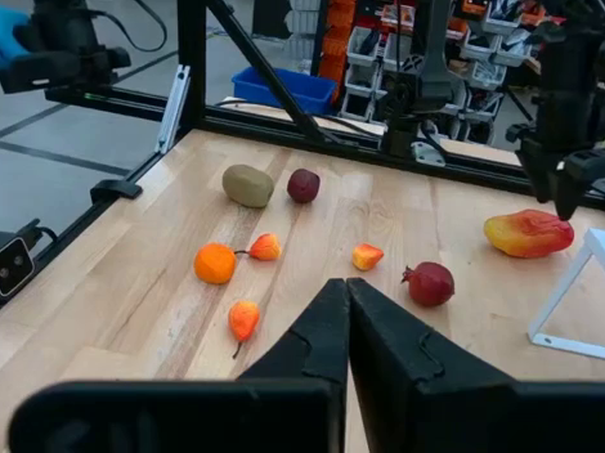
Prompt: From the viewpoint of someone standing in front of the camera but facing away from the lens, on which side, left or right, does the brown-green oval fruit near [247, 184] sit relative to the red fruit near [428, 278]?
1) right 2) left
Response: 2

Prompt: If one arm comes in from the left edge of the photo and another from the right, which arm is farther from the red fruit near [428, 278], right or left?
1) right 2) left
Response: 2

